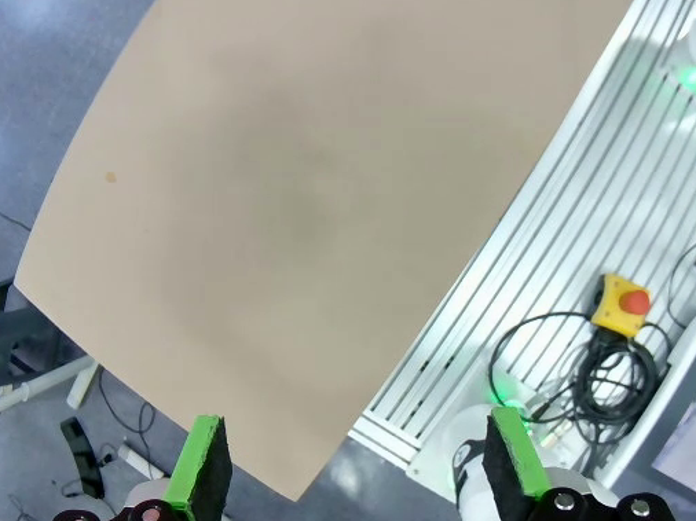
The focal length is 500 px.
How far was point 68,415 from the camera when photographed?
5.627ft

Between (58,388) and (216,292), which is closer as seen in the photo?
(216,292)

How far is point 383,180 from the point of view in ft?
2.08

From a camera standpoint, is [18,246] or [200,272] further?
[18,246]

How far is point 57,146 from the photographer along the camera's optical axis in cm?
165.1

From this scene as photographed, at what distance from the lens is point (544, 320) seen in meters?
0.75

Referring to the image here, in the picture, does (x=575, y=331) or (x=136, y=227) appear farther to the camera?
(x=575, y=331)

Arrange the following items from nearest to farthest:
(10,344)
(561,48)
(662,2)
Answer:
(561,48) → (662,2) → (10,344)

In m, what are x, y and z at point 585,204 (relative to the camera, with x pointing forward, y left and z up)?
(0.731, -0.376, 0.094)

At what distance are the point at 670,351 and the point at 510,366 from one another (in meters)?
0.29

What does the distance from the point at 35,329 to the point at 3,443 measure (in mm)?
859

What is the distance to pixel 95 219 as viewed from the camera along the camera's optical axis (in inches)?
27.23

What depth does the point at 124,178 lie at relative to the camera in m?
0.68

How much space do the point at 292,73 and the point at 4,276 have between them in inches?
69.12

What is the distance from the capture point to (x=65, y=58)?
162.3 cm

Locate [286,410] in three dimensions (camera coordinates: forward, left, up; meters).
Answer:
(0.672, 0.086, -0.208)

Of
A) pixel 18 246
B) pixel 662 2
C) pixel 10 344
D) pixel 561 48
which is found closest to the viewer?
pixel 561 48

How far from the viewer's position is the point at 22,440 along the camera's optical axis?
1775mm

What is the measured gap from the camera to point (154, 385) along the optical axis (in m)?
0.70

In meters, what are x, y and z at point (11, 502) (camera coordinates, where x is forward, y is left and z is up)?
(1.835, 1.656, -1.147)

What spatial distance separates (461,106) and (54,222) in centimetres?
63.4

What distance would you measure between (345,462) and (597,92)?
1.38 m

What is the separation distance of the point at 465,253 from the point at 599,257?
275mm
